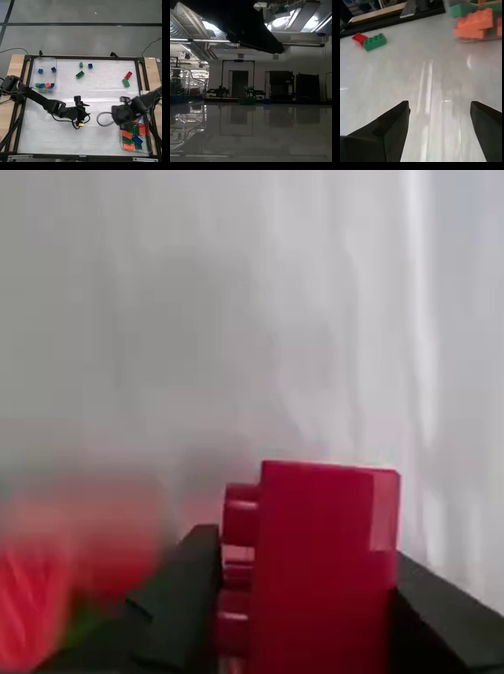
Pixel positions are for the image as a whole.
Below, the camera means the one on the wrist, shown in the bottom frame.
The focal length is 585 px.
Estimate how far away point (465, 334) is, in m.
0.258
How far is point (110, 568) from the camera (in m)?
0.243
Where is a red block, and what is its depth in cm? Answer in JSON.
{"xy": [307, 581], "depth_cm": 7.8}
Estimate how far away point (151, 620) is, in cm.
6.8
